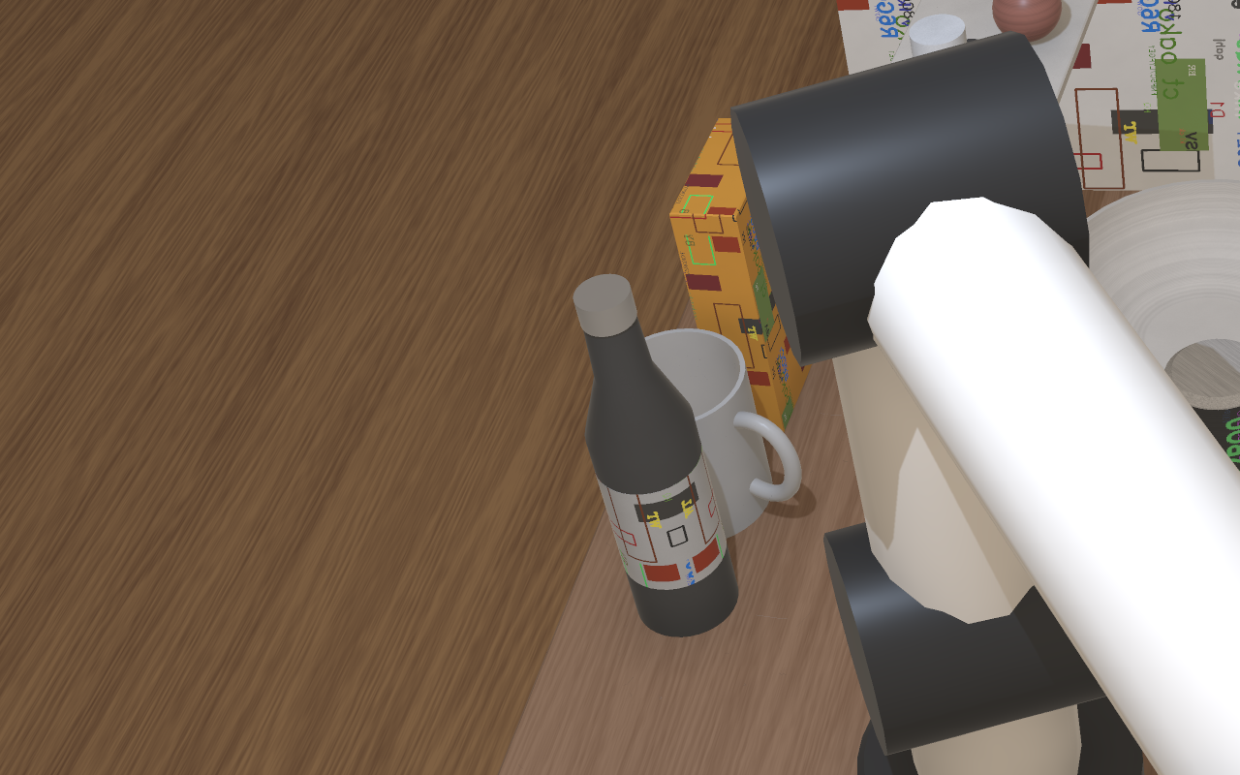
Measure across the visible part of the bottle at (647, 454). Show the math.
True size ≈ 5.9 cm
Edges: (594, 469), (700, 440)
Size in the image = √((700 − 594)² + (469 − 440)²) = 110 px
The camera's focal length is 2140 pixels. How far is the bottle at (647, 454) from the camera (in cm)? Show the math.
Distance from the camera = focal length × true size / size in the image = 2140 × 5.9 / 110 = 114.8 cm
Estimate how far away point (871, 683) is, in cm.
95.5
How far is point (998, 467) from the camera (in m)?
0.77
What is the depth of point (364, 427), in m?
2.51
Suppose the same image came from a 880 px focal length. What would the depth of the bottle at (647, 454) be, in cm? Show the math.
Distance from the camera = focal length × true size / size in the image = 880 × 5.9 / 110 = 47.2 cm
